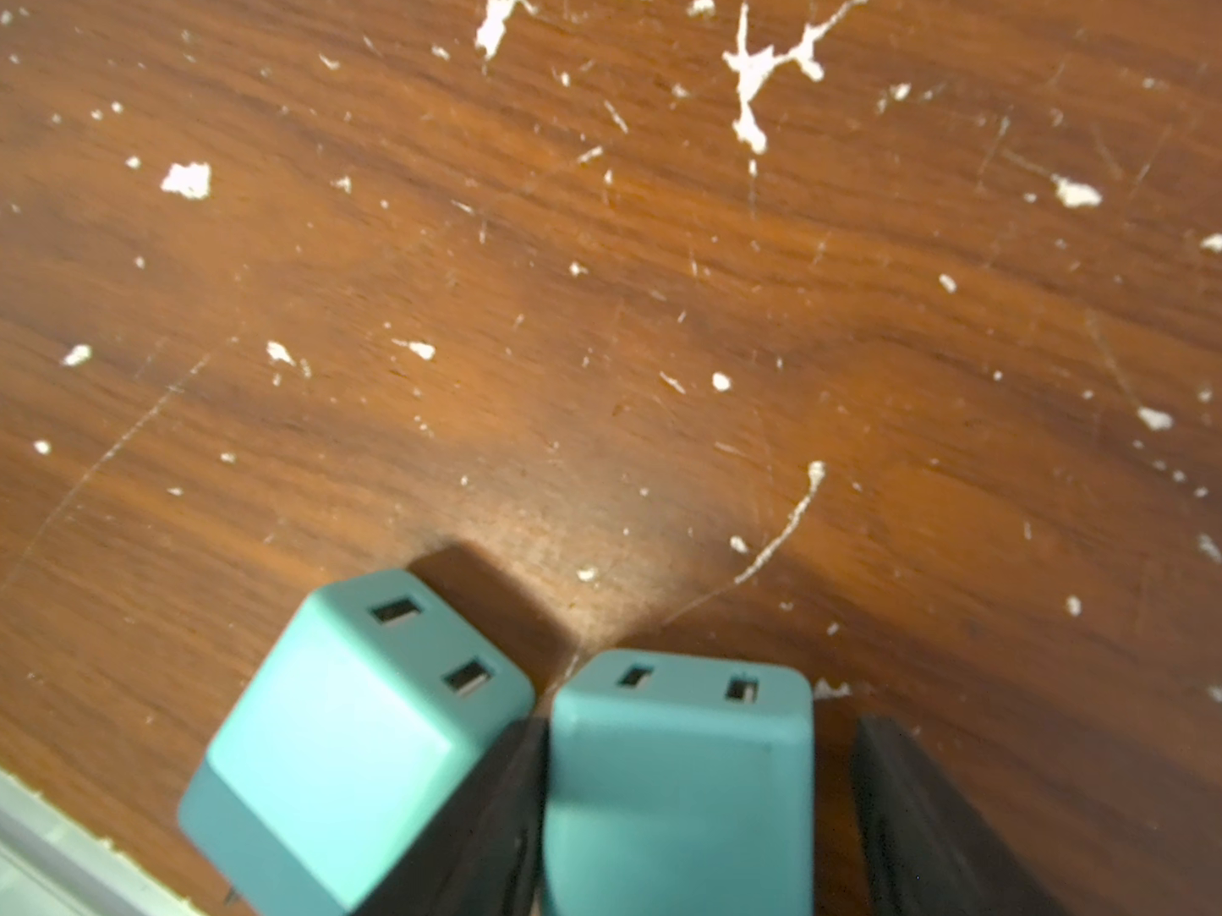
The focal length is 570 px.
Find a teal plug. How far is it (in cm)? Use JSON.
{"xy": [665, 704], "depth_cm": 8.5}
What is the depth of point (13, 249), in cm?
14.7
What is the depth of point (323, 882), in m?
0.09
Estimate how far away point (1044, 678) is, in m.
0.10
